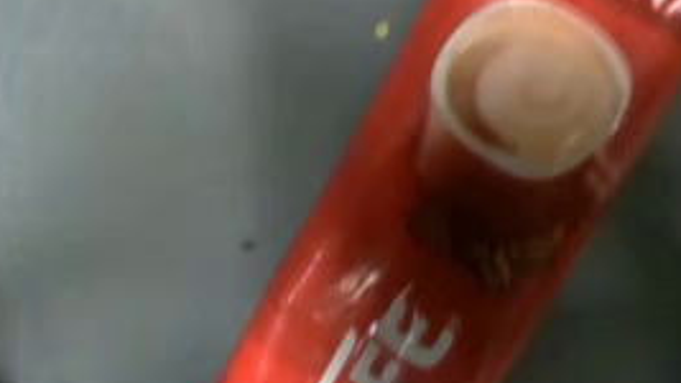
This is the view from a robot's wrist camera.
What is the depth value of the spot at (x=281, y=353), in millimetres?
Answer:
Roughly 87 mm.
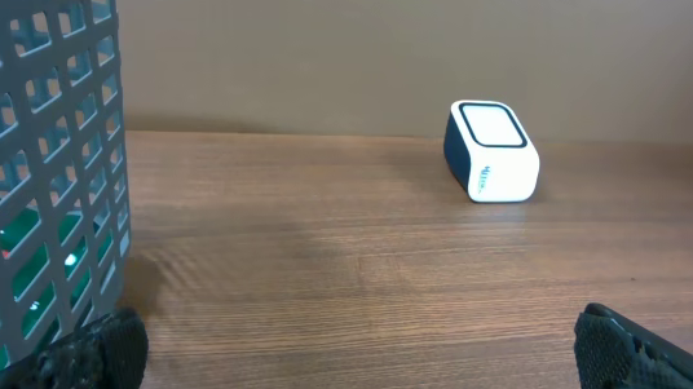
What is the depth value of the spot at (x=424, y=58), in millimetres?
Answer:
Roughly 588 mm.
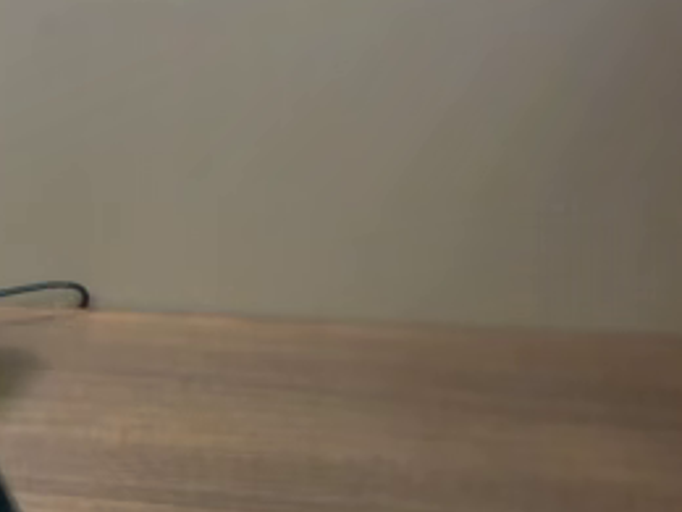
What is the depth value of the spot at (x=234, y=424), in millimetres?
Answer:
Roughly 487 mm.
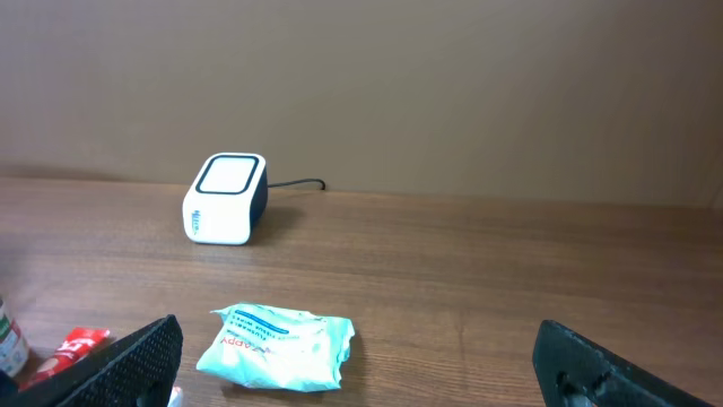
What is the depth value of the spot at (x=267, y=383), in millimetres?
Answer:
Roughly 274 mm.
